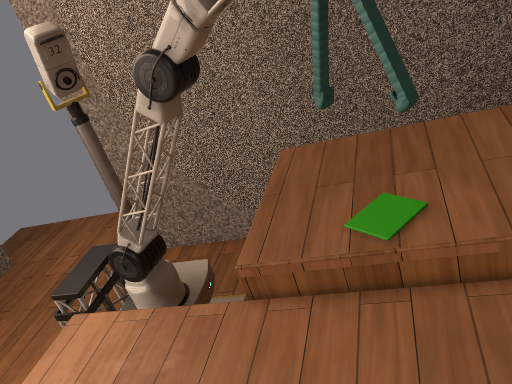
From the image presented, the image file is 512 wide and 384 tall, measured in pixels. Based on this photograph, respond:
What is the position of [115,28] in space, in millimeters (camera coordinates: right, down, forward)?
(-724, -842, 2318)

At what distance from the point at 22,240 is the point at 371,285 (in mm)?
3701

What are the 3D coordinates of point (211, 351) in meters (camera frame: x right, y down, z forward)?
(-0.100, 0.358, 1.011)

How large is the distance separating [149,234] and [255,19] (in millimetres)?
1214

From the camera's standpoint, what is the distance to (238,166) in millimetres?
2579

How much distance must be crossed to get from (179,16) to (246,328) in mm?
710

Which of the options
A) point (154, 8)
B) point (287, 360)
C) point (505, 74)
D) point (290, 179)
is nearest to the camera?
point (287, 360)

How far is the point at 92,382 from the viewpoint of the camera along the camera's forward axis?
1.041m

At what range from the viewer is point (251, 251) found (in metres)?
1.128

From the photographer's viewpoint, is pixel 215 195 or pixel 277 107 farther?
pixel 215 195

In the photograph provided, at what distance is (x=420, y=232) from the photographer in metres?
0.990

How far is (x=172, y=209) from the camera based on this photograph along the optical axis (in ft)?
9.336

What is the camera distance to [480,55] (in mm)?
2012

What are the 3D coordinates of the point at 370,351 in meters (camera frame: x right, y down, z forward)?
(0.224, 0.312, 0.880)

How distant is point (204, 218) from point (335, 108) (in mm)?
1083

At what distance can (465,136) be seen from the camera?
4.286 feet

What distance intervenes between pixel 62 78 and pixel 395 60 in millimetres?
1067

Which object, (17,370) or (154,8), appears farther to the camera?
(17,370)

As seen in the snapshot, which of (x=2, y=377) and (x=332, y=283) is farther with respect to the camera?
(x=2, y=377)

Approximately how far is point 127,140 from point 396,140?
5.665 feet

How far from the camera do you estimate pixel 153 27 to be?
2.272 meters

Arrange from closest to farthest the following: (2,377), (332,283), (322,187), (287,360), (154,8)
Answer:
(287,360) → (332,283) → (322,187) → (154,8) → (2,377)

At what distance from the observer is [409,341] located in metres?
0.873
